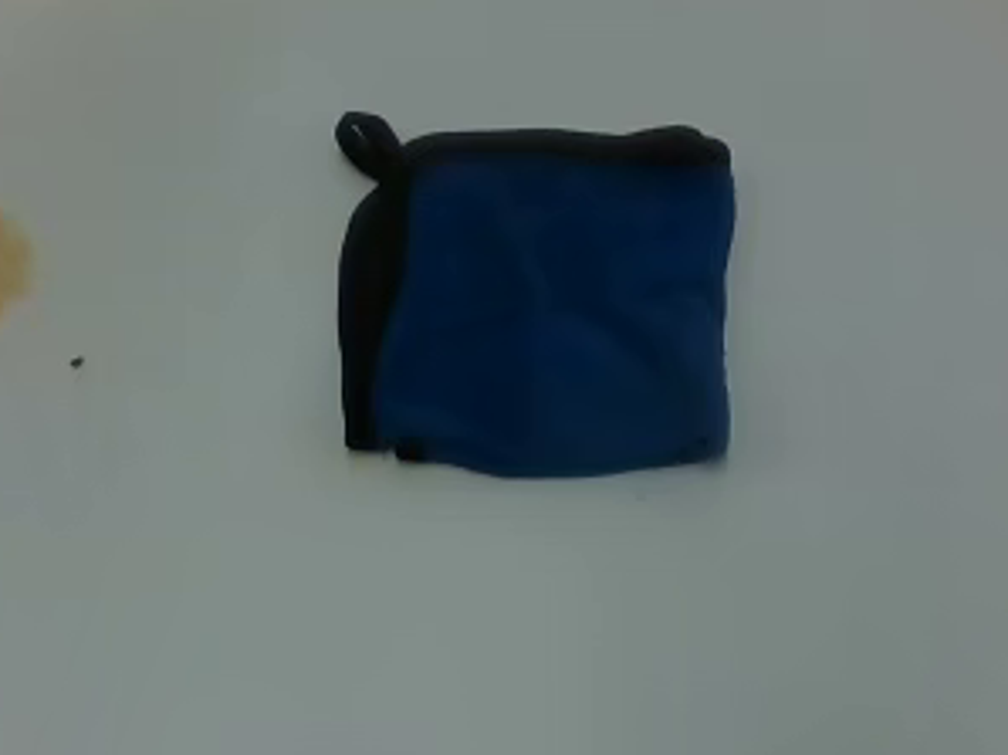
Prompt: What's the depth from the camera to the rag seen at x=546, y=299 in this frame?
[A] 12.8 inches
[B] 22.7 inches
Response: B

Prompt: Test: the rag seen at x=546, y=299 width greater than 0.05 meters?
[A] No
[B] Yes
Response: B

